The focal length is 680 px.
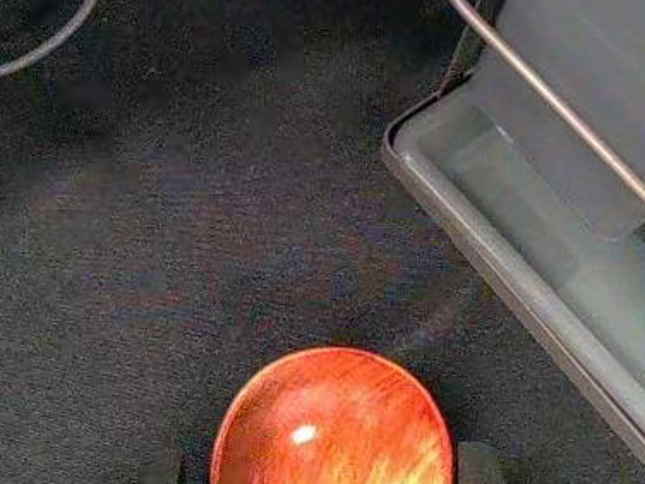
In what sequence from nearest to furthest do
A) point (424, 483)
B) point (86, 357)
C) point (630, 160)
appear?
1. point (630, 160)
2. point (424, 483)
3. point (86, 357)

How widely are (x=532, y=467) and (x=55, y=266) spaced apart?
0.158 metres

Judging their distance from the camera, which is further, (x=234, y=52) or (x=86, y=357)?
(x=234, y=52)

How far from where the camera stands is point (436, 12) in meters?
0.254

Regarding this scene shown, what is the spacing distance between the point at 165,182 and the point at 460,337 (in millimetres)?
108

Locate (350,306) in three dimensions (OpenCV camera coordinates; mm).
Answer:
(9, 20, 215)

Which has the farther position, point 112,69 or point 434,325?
point 112,69

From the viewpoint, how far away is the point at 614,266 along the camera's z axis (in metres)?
0.213

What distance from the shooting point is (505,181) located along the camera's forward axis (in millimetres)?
217

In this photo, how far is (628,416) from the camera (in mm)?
197

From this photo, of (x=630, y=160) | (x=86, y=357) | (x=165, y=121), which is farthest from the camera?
(x=165, y=121)

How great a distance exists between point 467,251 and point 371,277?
0.032 m

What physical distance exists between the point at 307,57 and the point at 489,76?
83mm

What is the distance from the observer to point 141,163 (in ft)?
0.737

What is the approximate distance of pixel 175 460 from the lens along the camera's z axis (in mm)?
180

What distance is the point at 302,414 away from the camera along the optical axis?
0.187 meters

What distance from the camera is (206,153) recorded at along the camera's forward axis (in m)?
0.228

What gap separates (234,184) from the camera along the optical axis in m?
0.225

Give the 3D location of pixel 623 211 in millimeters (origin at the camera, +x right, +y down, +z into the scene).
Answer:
(73, -7, 170)

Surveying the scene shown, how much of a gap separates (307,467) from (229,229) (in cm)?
7.8

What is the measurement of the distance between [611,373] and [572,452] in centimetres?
2.7

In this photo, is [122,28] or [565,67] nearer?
[565,67]

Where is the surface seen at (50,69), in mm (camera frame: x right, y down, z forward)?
(-97, -62, 233)
